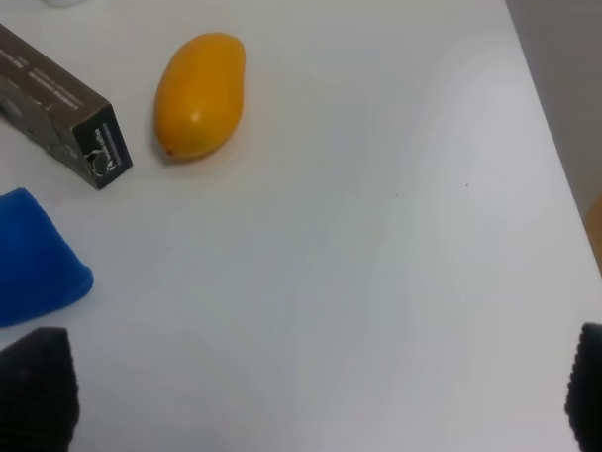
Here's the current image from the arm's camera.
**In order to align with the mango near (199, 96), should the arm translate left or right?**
left

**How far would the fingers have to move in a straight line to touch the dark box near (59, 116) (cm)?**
35.1

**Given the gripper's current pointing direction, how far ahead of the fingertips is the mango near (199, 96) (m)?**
0.341

